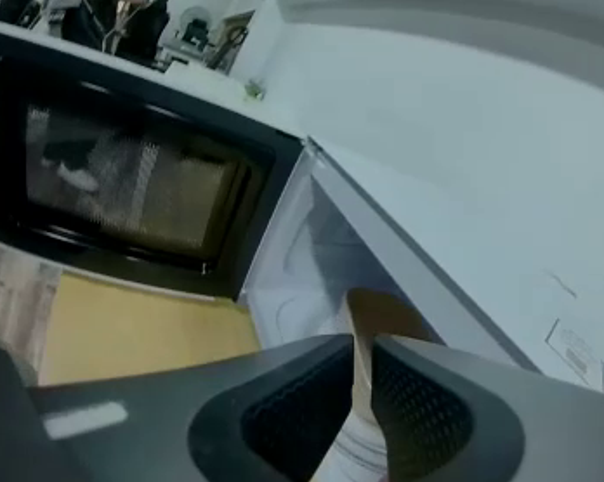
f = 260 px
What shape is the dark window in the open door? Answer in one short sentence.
It is roughly rectangular.
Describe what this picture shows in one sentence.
A two-fingered gripper holds a brown and white object in front of an open microwave with a dark-windowed door, with a cluttered room in the background.
Which object, pixel (472, 274) or pixel (262, 54), has more distance to the camera?
Pixel (262, 54), by depth.
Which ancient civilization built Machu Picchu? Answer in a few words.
The Inca
Pixel (408, 77) and the dark-windowed door at (131, 182): which of them is farther from the lens?
The farther one is pixel (408, 77).
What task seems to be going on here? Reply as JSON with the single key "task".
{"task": "moving a held object into or out of an open microwave"}
